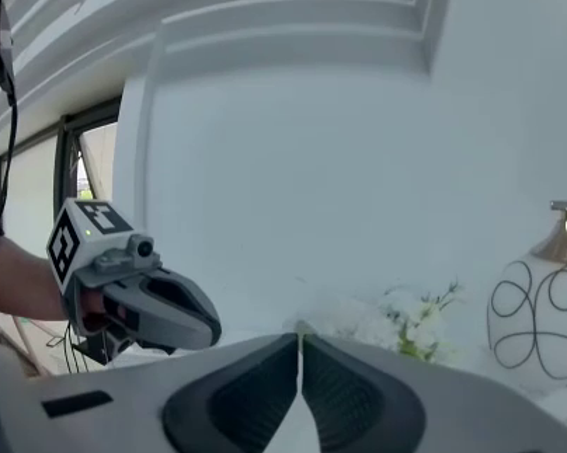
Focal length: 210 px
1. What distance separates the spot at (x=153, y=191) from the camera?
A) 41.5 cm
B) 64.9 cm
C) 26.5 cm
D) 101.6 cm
B)
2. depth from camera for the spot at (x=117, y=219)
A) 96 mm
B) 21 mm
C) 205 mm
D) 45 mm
C)
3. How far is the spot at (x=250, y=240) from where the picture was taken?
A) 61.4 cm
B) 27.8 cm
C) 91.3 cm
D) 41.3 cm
A)
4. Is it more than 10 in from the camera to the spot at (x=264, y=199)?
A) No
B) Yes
B)
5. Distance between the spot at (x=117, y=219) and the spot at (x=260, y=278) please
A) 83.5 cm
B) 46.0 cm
B)
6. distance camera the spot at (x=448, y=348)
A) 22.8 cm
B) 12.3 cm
B)
